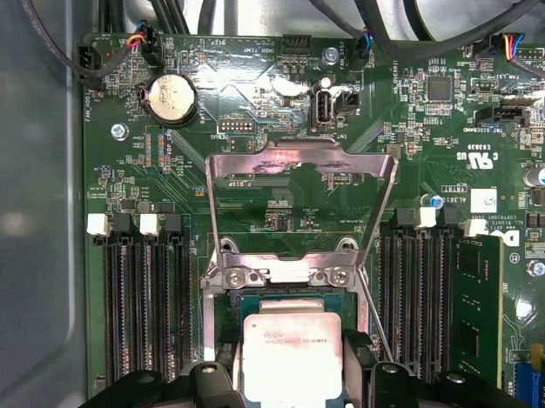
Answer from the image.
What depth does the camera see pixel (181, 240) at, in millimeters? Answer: 143 millimeters
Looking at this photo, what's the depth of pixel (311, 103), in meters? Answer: 0.159 meters
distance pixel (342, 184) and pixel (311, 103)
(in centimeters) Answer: 4.0 centimeters
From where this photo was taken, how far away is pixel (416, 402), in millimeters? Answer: 87 millimeters
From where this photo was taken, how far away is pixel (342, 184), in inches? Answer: 6.3 inches
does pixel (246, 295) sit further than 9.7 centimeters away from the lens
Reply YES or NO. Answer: YES
